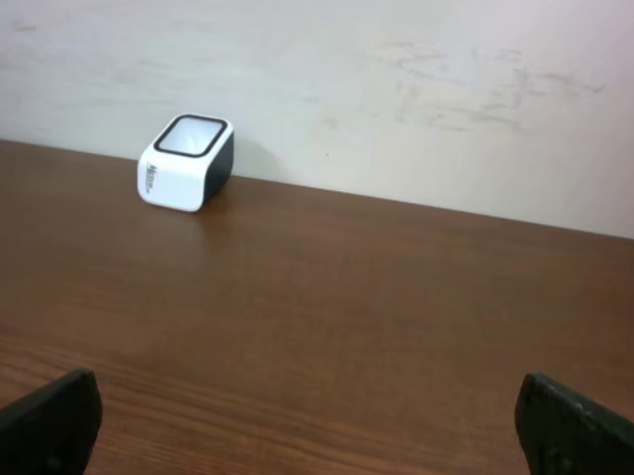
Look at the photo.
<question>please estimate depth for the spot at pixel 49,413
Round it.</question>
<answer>The distance from the camera to the spot at pixel 49,413 is 3 in.</answer>
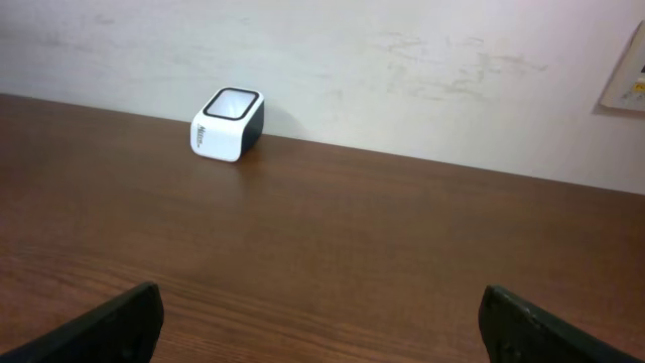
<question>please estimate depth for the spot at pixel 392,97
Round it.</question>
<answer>The distance from the camera to the spot at pixel 392,97 is 22 in.</answer>
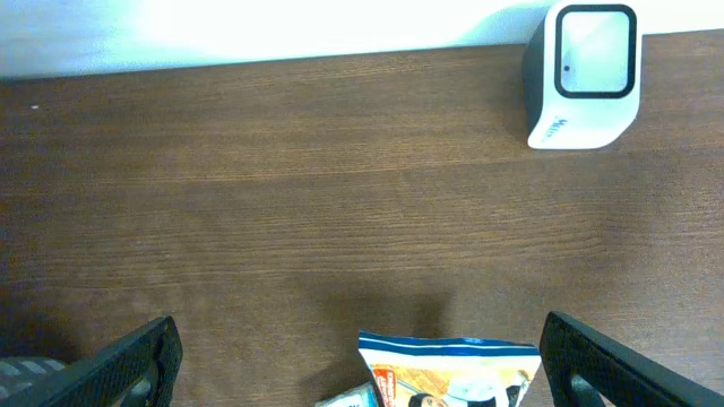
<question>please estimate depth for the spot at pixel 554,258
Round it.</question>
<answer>The distance from the camera to the spot at pixel 554,258 is 14 in.</answer>
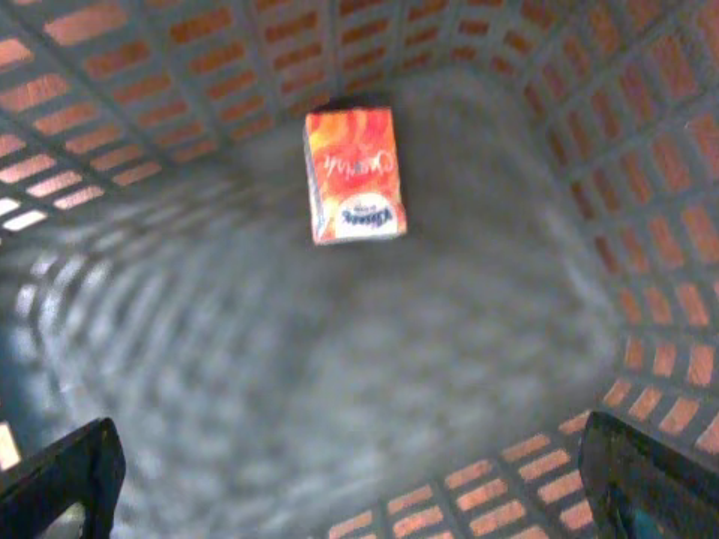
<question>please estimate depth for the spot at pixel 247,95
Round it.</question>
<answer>The distance from the camera to the spot at pixel 247,95 is 10 in.</answer>
